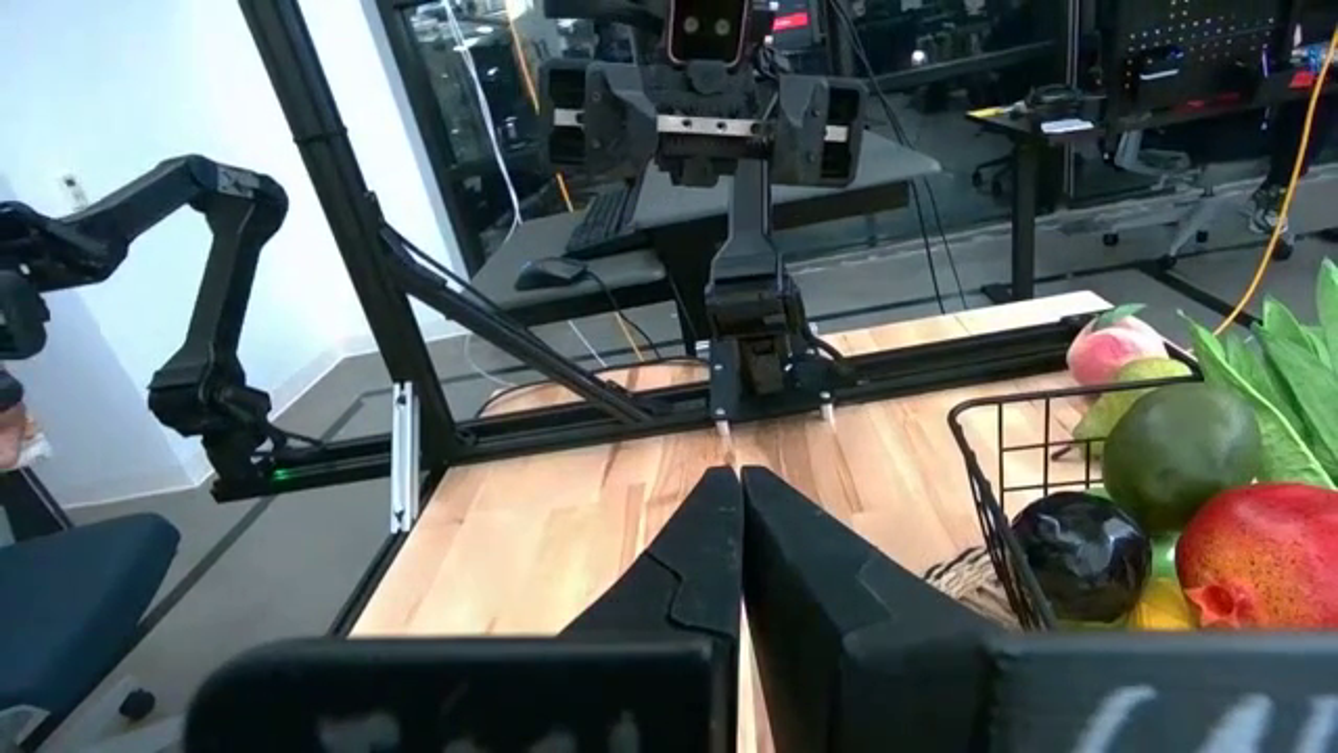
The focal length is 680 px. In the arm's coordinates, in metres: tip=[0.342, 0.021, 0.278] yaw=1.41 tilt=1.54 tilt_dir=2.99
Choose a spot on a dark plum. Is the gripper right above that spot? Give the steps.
Dark plum: pixel (1083, 542)
Spot straight below the gripper: below the image
Offset right in the image ~ 0.148 m
Offset up in the image ~ 0.165 m
Image right, in the arm's axes = (cos(yaw), sin(yaw)) = (cos(1.41), sin(1.41)) = (0.160, 0.987)
Image up, in the arm's axes = (-sin(yaw), cos(yaw)) = (-0.987, 0.160)
Move = offset right * image right + offset up * image up = 0.148 * (0.160, 0.987) + 0.165 * (-0.987, 0.160) = (-0.139, 0.172) m
Goal = tip + move = (0.342, 0.021) + (-0.139, 0.172) = (0.203, 0.193) m
Length of the move = sqrt((-0.139)**2 + 0.172**2) = 0.221 m
Lined up (within 0.02 m)? 0.221 >= 0.02, so no
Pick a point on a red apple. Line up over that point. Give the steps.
Red apple: pixel (1257, 551)
Spot straight below the gripper: below the image
Offset right in the image ~ 0.193 m
Offset up in the image ~ 0.124 m
Image right, in the arm's axes = (cos(yaw), sin(yaw)) = (cos(1.41), sin(1.41)) = (0.160, 0.987)
Image up, in the arm's axes = (-sin(yaw), cos(yaw)) = (-0.987, 0.160)
Move = offset right * image right + offset up * image up = 0.193 * (0.160, 0.987) + 0.124 * (-0.987, 0.160) = (-0.092, 0.210) m
Goal = tip + move = (0.342, 0.021) + (-0.092, 0.210) = (0.250, 0.231) m
Length of the move = sqrt((-0.092)**2 + 0.210**2) = 0.229 m
Already lined up (within 0.02 m)? 0.229 >= 0.02, so no
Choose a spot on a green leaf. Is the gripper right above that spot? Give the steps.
Green leaf: pixel (1288, 459)
Spot straight below the gripper: below the image
Offset right in the image ~ 0.265 m
Offset up in the image ~ 0.198 m
Image right, in the arm's axes = (cos(yaw), sin(yaw)) = (cos(1.41), sin(1.41)) = (0.160, 0.987)
Image up, in the arm's axes = (-sin(yaw), cos(yaw)) = (-0.987, 0.160)
Move = offset right * image right + offset up * image up = 0.265 * (0.160, 0.987) + 0.198 * (-0.987, 0.160) = (-0.153, 0.293) m
Goal = tip + move = (0.342, 0.021) + (-0.153, 0.293) = (0.189, 0.314) m
Length of the move = sqrt((-0.153)**2 + 0.293**2) = 0.331 m
Lined up (within 0.02 m)? 0.331 >= 0.02, so no
